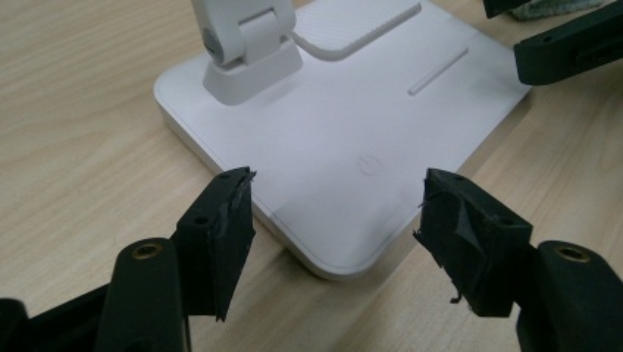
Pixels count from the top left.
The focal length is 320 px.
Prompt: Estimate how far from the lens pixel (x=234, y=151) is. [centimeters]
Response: 12.6

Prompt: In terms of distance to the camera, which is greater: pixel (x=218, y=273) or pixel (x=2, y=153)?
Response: pixel (x=2, y=153)

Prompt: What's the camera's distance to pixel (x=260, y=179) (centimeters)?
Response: 12.0

